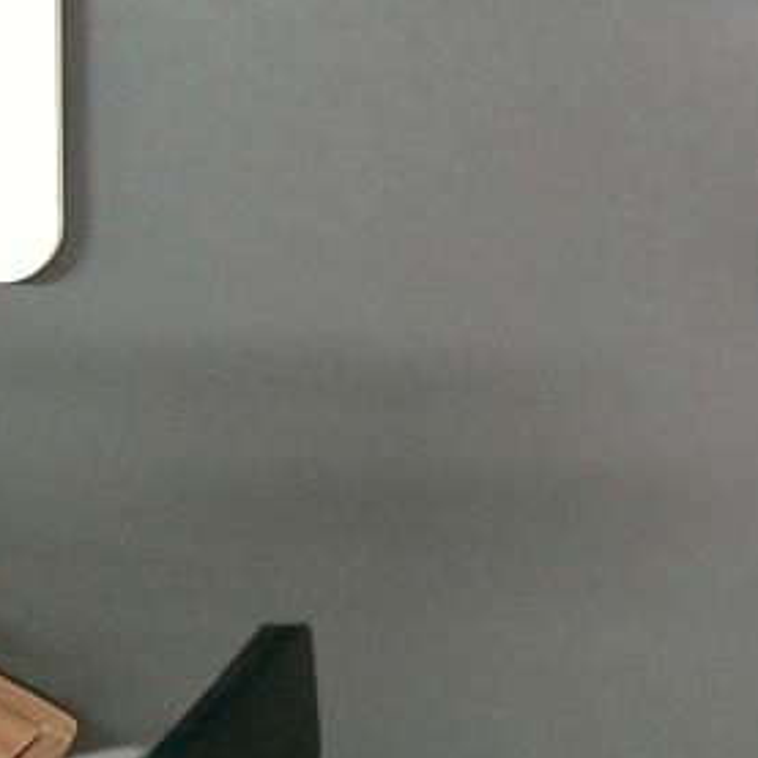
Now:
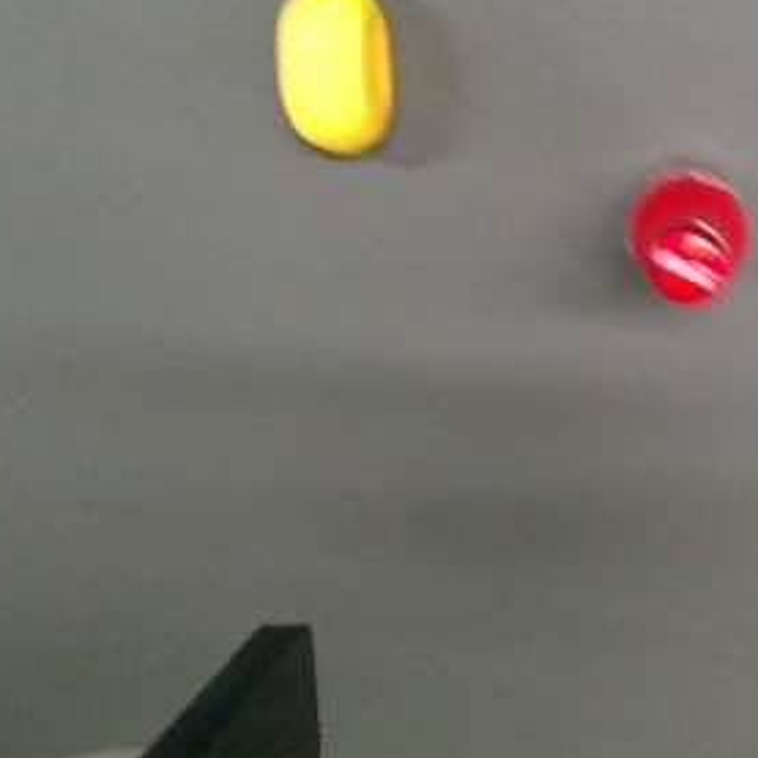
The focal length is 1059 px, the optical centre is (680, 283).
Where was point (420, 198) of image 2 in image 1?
out of view
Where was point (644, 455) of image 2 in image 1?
out of view
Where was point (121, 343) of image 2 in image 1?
[615, 519]
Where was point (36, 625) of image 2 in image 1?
out of view
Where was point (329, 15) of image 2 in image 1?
out of view
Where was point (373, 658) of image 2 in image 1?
out of view
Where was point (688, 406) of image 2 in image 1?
out of view
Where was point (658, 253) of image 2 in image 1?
out of view
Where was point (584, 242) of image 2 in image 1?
out of view
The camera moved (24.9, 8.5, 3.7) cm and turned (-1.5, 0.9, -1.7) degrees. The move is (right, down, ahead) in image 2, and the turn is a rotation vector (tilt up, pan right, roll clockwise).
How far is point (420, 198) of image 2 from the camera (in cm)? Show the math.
Same point in image 1: out of view, so can't triangulate
Depth by eye ≈ 54.9 cm
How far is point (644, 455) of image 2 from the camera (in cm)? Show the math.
Same point in image 1: out of view, so can't triangulate
Depth by eye ≈ 57.9 cm
